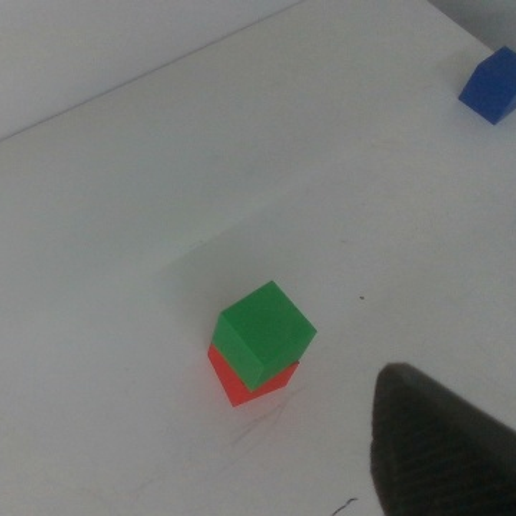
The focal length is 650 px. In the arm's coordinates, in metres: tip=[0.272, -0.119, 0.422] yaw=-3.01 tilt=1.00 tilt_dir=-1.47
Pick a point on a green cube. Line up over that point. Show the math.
Green cube: at (265, 326)
Where the gripper would land: below the picture
Offset right in the picture: about 0.077 m
Offset up in the picture: about 0.179 m
Picture right, in the arm's axes = (cos(yaw), sin(yaw)) = (cos(-3.01), sin(-3.01)) = (-0.991, -0.131)
Picture up, in the arm's axes = (-sin(yaw), cos(yaw)) = (0.131, -0.991)
Move = offset right * picture right + offset up * picture up = 0.077 * (-0.991, -0.131) + 0.179 * (0.131, -0.991) = (-0.053, -0.187) m
New position = tip + move = (0.272, -0.119) + (-0.053, -0.187) = (0.219, -0.306) m
Distance to move = sqrt((-0.053)^2 + (-0.187)^2) = 0.194 m
Lined up already (within 0.02 m)? 0.194 >= 0.02, so no
